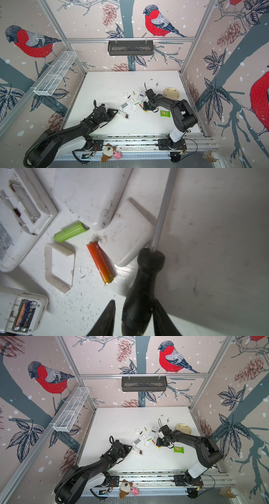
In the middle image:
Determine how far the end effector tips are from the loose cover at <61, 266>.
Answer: roughly 104 millimetres
